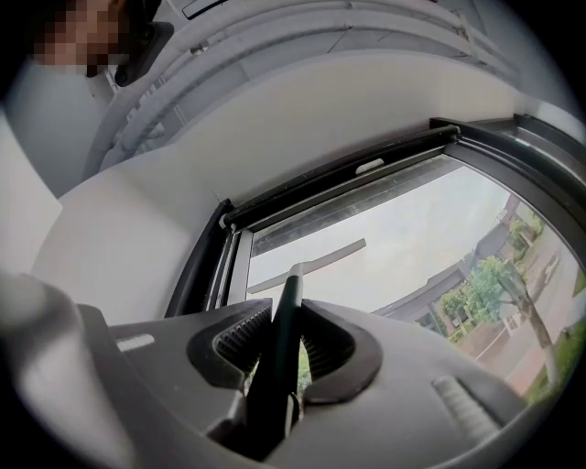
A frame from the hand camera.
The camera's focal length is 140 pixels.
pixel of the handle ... (280, 329)
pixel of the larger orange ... No larger orange in view
